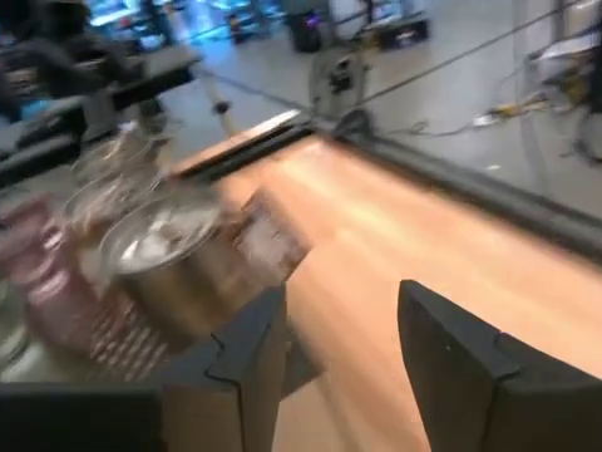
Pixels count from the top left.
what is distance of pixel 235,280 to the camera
Estimated at 21.9 centimetres.
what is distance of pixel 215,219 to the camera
Estimated at 21.4 centimetres.
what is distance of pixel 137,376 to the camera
Estimated at 25.6 centimetres.
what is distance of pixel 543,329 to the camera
Estimated at 35.7 centimetres.
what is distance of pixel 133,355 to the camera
Estimated at 26.8 centimetres.
